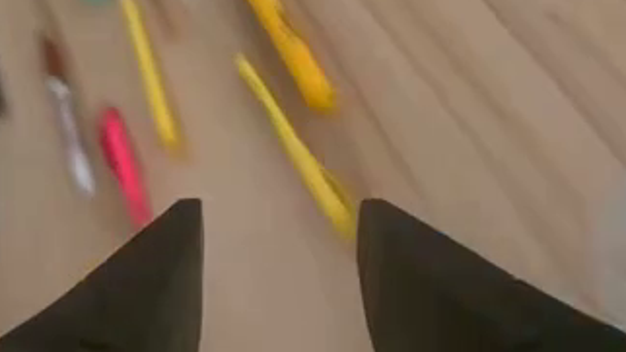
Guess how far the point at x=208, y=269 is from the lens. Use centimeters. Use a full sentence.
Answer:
The camera is separated from the point at x=208, y=269 by 37.0 centimetres.
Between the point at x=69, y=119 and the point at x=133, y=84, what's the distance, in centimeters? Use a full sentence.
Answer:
In the real scene, the point at x=69, y=119 and the point at x=133, y=84 are separated by 5.1 centimetres, point to point.
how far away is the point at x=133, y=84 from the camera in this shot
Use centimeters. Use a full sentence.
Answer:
The range from the camera to the point at x=133, y=84 is 42.3 centimetres.
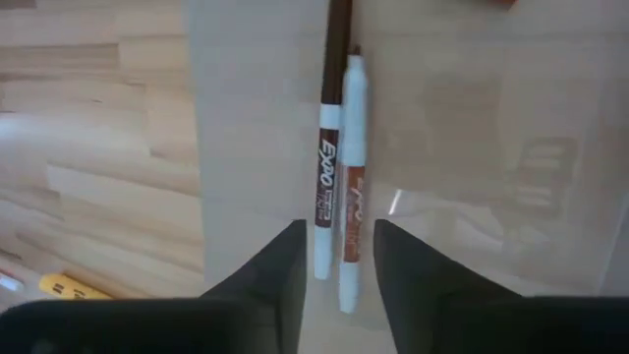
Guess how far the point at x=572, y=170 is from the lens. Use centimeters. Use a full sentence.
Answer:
The camera is separated from the point at x=572, y=170 by 12.1 centimetres.
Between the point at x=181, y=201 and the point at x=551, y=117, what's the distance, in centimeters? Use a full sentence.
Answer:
In the real scene, the point at x=181, y=201 and the point at x=551, y=117 are separated by 20.4 centimetres, point to point.
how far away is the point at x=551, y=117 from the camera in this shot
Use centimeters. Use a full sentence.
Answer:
The range from the camera to the point at x=551, y=117 is 12.0 centimetres.
